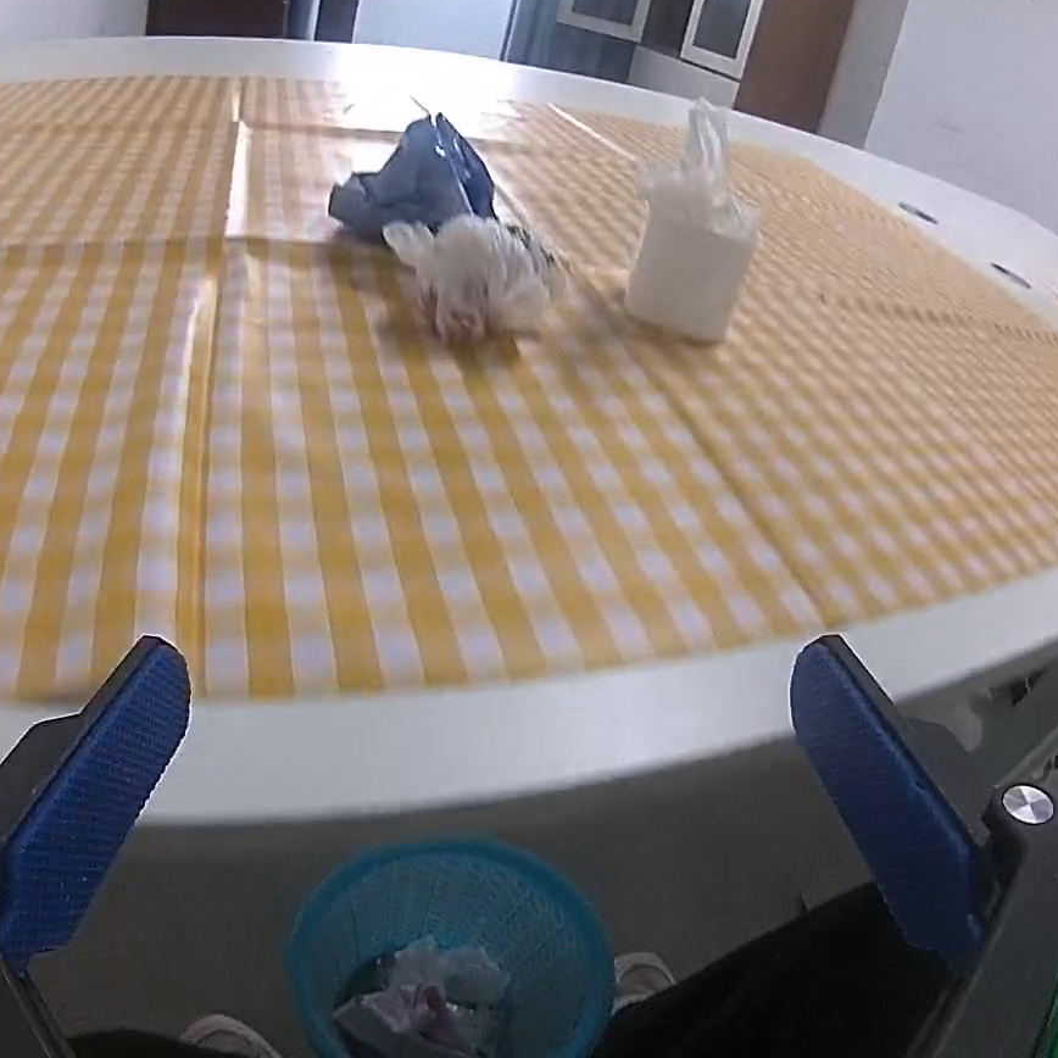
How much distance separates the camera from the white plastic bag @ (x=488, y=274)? 30 centimeters
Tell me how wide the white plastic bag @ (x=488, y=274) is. 6 centimeters
